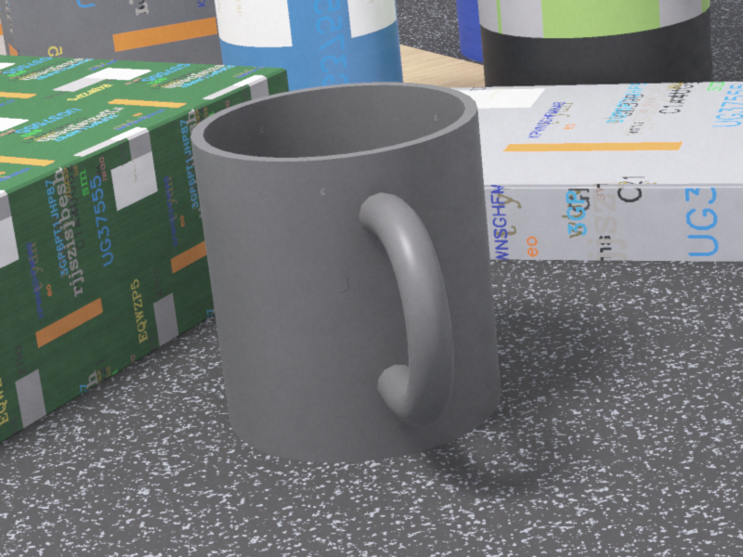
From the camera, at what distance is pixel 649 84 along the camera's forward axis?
64.9cm

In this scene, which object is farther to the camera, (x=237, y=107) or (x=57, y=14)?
(x=57, y=14)

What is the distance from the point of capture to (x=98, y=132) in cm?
50.6

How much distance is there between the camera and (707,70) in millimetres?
686

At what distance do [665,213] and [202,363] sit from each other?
14.5 centimetres

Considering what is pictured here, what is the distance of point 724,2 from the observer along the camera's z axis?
0.876 m

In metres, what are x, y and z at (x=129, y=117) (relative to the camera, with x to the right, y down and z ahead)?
(-0.069, -0.046, 0.519)

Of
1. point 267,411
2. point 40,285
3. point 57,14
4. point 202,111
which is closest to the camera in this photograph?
point 267,411

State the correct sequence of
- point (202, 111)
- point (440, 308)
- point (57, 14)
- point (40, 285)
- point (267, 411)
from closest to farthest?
point (440, 308), point (267, 411), point (40, 285), point (202, 111), point (57, 14)

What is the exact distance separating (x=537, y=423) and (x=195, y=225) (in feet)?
0.434

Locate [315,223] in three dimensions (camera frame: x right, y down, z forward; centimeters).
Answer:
(-1.3, -1.3, 41.7)

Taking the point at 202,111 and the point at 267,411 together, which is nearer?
the point at 267,411

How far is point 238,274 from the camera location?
43.2 cm

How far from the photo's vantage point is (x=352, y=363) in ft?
1.404

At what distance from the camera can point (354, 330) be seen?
16.74 inches

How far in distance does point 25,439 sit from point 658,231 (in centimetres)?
19.8

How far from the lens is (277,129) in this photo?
1.553ft

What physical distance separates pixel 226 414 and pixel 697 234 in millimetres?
159

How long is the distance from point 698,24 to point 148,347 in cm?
27.0

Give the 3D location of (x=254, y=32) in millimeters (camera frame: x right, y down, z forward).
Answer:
(-41, -87, 641)

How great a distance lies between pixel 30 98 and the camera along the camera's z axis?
553 mm

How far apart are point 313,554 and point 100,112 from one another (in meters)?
0.183

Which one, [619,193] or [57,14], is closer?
[619,193]
